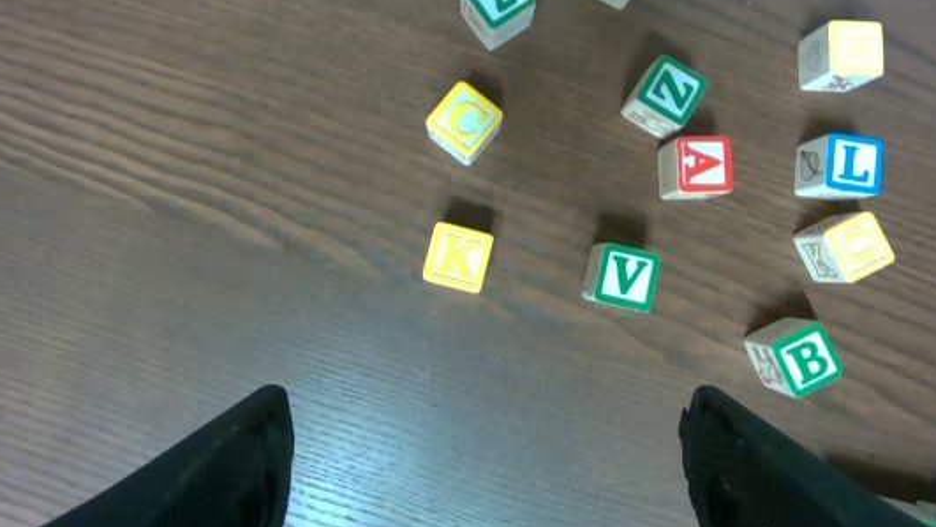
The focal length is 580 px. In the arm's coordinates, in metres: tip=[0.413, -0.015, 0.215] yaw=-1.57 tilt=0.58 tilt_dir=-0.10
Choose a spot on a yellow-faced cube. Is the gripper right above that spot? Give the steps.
Yellow-faced cube: at (466, 120)
Spot straight below the gripper: (456, 326)
Gap right in the image ≈ 0.003 m
Gap up in the image ≈ 0.107 m
Image right, in the arm's axes = (cos(yaw), sin(yaw)) = (cos(-1.57), sin(-1.57)) = (0.001, -1.000)
Image up, in the arm's axes = (-sin(yaw), cos(yaw)) = (1.000, 0.001)
Move = gap right · image right + gap up · image up = 0.003 · (0.001, -1.000) + 0.107 · (1.000, 0.001) = (0.107, -0.003) m
Goal = tip + move = (0.413, -0.015) + (0.107, -0.003) = (0.520, -0.018) m
Distance to move = √(0.107² + (-0.003)²) = 0.107 m
Lined up (within 0.02 m)? 0.107 ≥ 0.02, so no
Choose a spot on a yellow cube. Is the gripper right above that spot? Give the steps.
Yellow cube: at (845, 251)
Spot straight below the gripper: (456, 326)
Gap right in the image ≈ 0.202 m
Gap up in the image ≈ 0.042 m
Image right, in the arm's axes = (cos(yaw), sin(yaw)) = (cos(-1.57), sin(-1.57)) = (0.001, -1.000)
Image up, in the arm's axes = (-sin(yaw), cos(yaw)) = (1.000, 0.001)
Move = gap right · image right + gap up · image up = 0.202 · (0.001, -1.000) + 0.042 · (1.000, 0.001) = (0.042, -0.202) m
Goal = tip + move = (0.413, -0.015) + (0.042, -0.202) = (0.455, -0.217) m
Distance to move = √(0.042² + (-0.202)²) = 0.206 m
Lined up (within 0.02 m)? 0.206 ≥ 0.02, so no
